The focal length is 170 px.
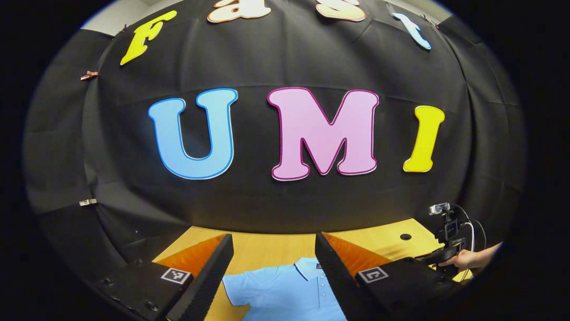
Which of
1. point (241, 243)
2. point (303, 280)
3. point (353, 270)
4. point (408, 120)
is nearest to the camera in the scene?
point (353, 270)

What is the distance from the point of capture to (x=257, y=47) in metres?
0.413

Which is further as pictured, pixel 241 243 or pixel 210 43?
pixel 241 243

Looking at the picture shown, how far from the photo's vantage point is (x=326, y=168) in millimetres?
517

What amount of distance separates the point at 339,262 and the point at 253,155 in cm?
44.3

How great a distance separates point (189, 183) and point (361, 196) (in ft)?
2.039

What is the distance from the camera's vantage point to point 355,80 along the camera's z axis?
440 mm

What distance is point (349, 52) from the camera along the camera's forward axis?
416mm

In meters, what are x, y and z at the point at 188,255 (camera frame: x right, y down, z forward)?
(-0.067, 0.077, 0.088)

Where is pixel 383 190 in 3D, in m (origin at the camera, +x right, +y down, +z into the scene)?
(0.372, 0.126, 0.554)

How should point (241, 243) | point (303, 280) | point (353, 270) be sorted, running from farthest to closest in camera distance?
point (241, 243) → point (303, 280) → point (353, 270)

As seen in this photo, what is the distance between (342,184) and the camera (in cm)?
54.5

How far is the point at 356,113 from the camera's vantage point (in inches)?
18.35

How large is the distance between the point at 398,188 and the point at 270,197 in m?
0.499

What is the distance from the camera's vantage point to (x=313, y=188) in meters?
0.548

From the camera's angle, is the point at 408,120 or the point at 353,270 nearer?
the point at 353,270

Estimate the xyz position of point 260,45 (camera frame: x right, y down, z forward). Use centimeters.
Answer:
(-7.0, -40.7, 41.2)

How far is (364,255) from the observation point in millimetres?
92

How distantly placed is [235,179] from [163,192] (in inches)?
13.18

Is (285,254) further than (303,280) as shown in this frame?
Yes

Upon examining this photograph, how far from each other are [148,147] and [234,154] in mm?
350

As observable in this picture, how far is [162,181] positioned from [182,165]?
0.139 meters

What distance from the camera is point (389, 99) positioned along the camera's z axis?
1.481 feet
